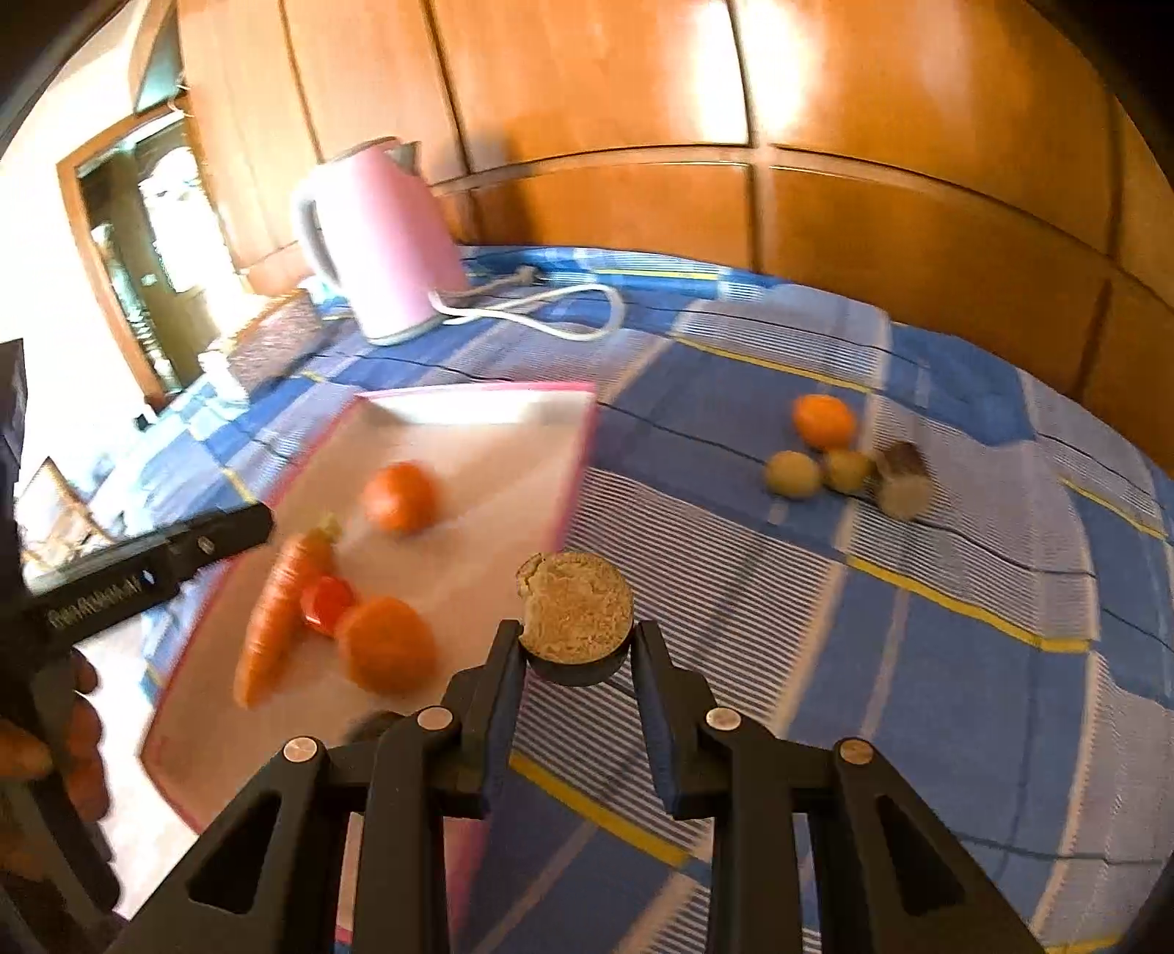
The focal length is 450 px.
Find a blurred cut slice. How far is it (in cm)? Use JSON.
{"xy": [577, 606], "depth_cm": 11.3}
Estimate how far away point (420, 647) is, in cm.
16.7
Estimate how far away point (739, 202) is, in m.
0.35
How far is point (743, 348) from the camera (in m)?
0.33
